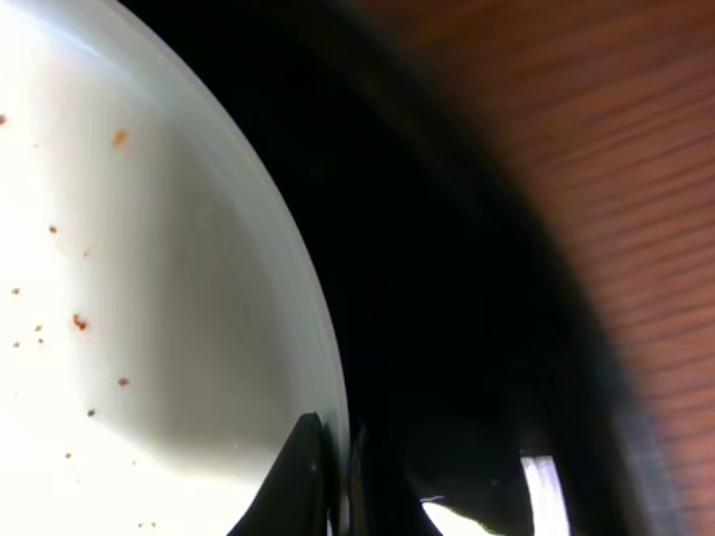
Query: Calculate the distance from the surface at <583, 272> to the surface at <95, 385>.
Result: 10.4 cm
Query: Camera distance of the surface at <76, 404>?
Result: 11.1 cm
Query: How far away from the viewer does the surface at <541, 298> sit?
Result: 10.5 cm
Query: Please report the distance between the lens and the surface at <105, 398>.
Result: 11.0 cm
Query: How far does the surface at <76, 404> sit from the surface at <541, 298>?
Result: 10.1 cm
Query: Say the depth of the surface at <583, 272>.
Result: 10.4 cm
